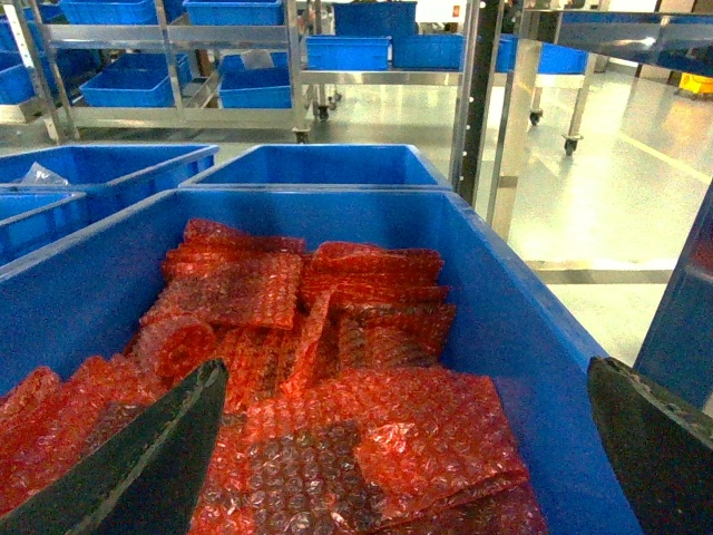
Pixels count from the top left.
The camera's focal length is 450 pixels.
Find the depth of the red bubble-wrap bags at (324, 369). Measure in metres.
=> 0.340 metres
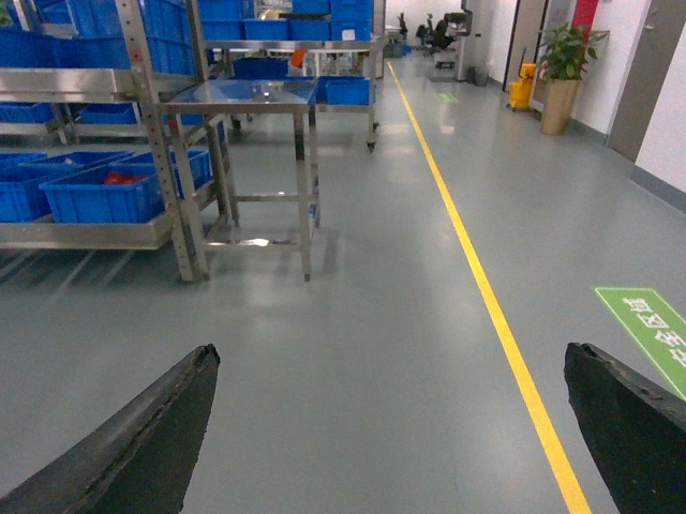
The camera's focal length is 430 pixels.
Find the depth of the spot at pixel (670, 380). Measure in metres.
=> 1.458 metres
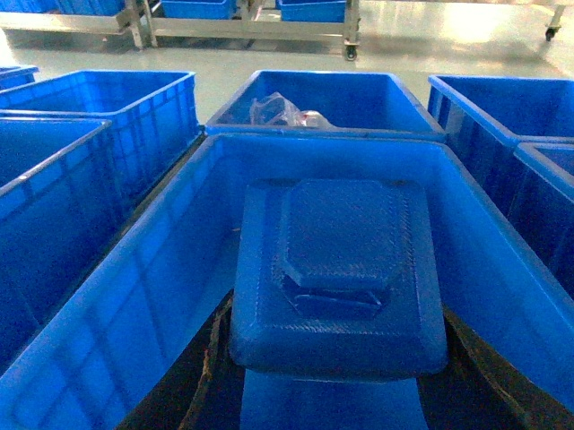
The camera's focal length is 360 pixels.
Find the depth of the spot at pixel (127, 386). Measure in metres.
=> 0.275 metres
